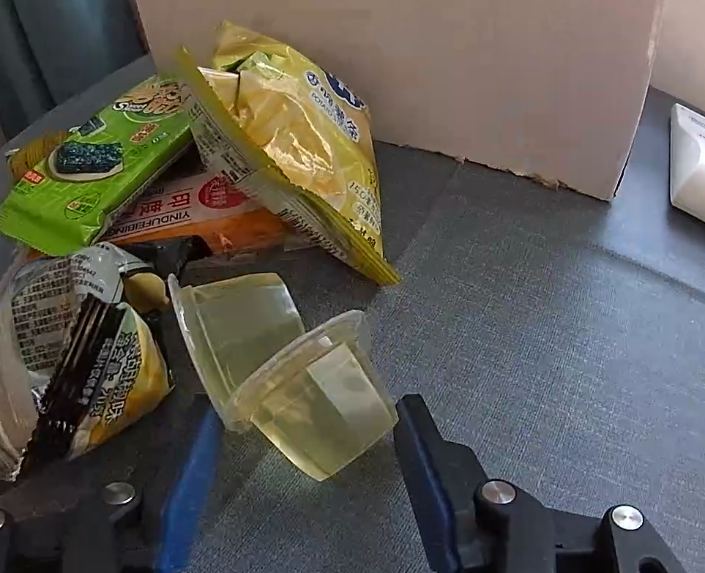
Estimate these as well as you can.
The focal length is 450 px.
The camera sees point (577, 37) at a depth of 0.15 m.
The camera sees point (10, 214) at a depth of 0.16 m.
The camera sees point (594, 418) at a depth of 0.13 m.
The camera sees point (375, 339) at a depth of 0.15 m.
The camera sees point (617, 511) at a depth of 0.07 m.
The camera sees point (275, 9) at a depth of 0.19 m.
